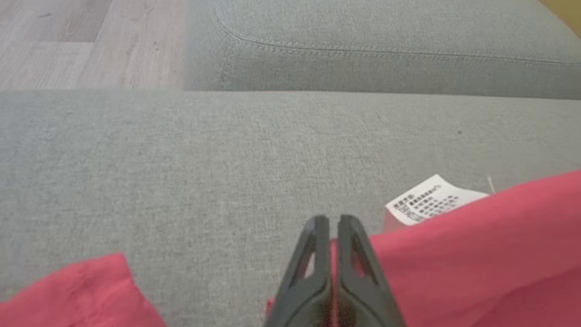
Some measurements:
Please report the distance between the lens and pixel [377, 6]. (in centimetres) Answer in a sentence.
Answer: I'd say 47.0 centimetres.
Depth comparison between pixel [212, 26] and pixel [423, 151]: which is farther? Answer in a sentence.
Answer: Pixel [212, 26] lies farther out.
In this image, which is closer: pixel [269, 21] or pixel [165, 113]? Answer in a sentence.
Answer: Pixel [165, 113] is closest.
